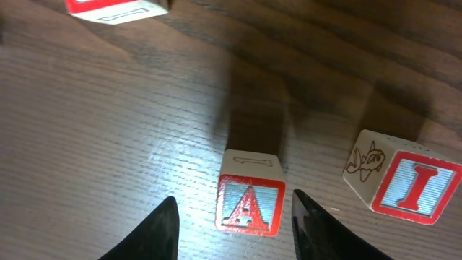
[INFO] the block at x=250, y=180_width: 2.9 cm
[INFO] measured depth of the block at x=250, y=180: 10.1 cm
